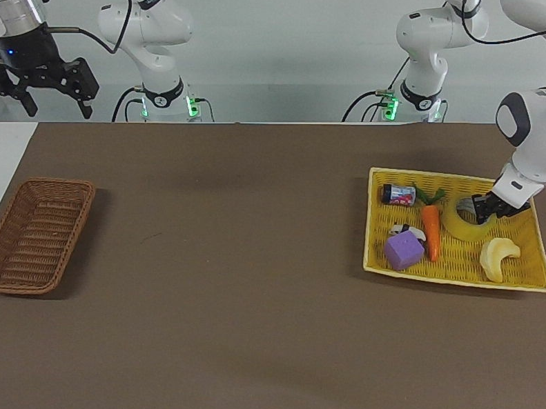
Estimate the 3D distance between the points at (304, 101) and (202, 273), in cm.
126.1
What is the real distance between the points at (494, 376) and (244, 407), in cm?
49.3
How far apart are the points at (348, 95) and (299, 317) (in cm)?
131.3
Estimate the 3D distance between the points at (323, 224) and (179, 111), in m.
0.626
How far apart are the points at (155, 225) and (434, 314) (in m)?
0.675
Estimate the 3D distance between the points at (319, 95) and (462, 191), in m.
1.062
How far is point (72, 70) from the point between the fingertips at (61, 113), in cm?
11.1
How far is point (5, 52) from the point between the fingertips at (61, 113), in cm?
14.3
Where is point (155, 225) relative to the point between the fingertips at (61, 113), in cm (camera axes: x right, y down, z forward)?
5.6, 20.4, 33.4
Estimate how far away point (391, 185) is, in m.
1.052
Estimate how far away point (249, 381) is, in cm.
81.5
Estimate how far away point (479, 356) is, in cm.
85.7
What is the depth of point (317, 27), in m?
1.691
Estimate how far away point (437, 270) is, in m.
0.964
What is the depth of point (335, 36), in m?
1.725
